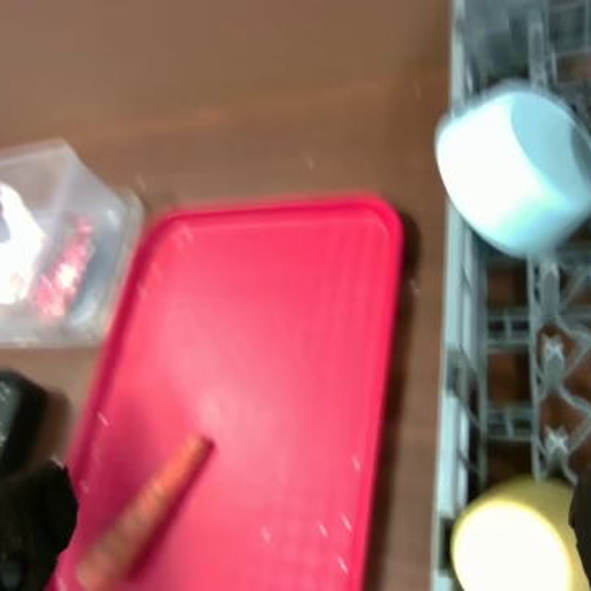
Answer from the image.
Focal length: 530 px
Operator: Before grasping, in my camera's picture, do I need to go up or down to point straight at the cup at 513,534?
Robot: down
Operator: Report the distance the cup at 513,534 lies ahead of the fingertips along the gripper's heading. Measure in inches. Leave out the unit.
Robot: 4.6
